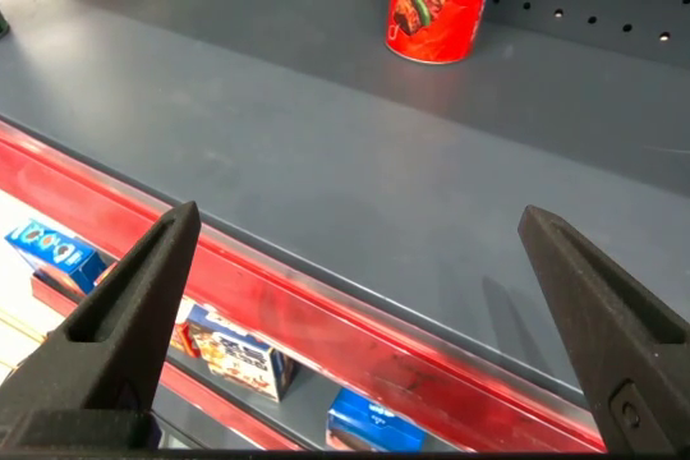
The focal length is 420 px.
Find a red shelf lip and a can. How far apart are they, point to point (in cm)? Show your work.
Red shelf lip: pixel (475, 404), depth: about 15.5 cm
Can: pixel (432, 26), depth: about 27.4 cm
Gap in the image plane: about 20.0 cm
Depth gap = 27.4 - 15.5 = 11.9 cm
Straight-line distance = sqrt(gap in the image plane^2 + depth gap^2) = sqrt(20.0^2 + 11.9^2) = 23.3 cm
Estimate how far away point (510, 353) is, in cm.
15.5
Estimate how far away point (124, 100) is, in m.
0.24
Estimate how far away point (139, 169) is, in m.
0.21
